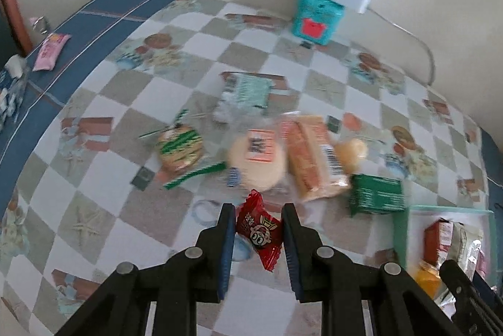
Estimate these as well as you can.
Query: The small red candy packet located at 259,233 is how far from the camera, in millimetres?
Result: The depth is 111 mm.
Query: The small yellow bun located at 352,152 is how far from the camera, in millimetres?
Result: The depth is 237 mm.
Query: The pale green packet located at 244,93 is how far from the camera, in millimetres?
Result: The depth is 256 mm.
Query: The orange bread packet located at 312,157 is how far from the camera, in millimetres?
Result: The depth is 228 mm.
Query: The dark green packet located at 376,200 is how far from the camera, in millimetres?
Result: The depth is 222 mm.
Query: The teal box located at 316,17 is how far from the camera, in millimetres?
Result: The depth is 325 mm.
